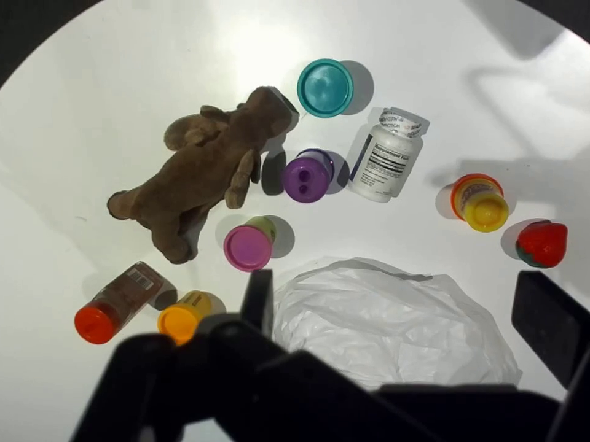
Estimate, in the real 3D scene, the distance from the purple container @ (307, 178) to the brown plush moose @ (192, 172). 11.4 centimetres.
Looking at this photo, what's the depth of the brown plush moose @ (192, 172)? 44.5 centimetres.
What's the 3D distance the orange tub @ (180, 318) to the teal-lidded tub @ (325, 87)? 29.6 centimetres.
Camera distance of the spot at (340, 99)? 40.1 centimetres.
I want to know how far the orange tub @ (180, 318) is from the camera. 50.7 centimetres.
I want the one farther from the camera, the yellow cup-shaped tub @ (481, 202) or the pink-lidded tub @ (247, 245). The pink-lidded tub.
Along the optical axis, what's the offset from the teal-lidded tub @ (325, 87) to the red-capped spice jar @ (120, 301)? 8.1 centimetres.
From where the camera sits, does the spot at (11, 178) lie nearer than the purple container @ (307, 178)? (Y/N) N.
